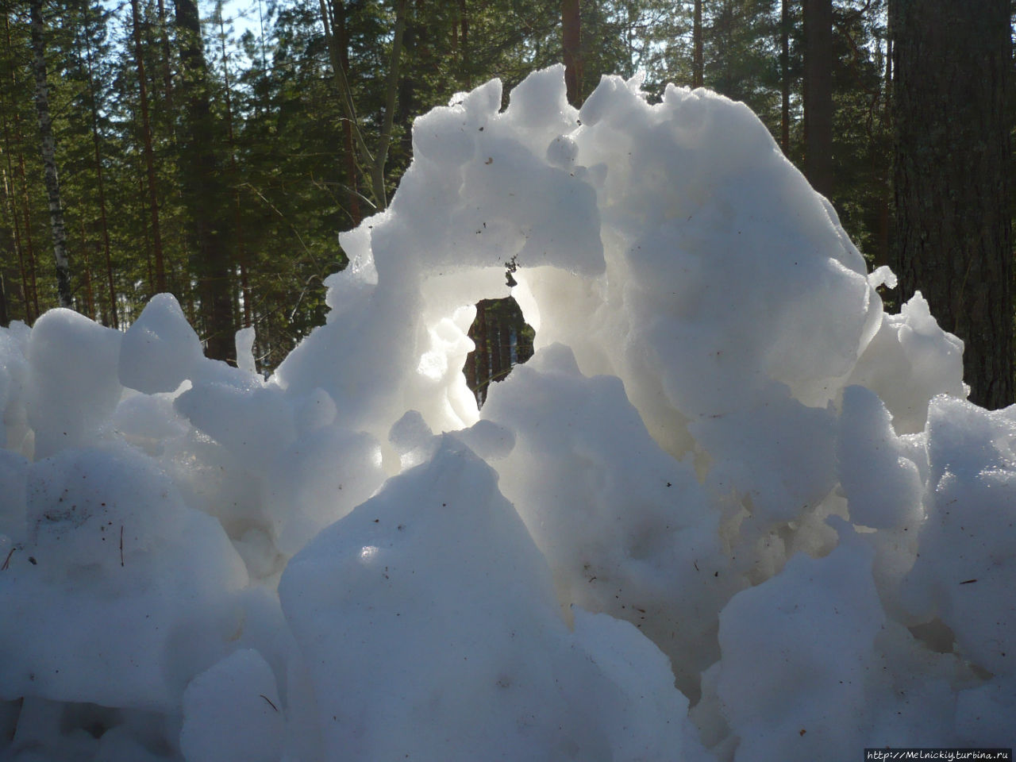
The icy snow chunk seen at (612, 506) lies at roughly 107.4 cm from the camera.
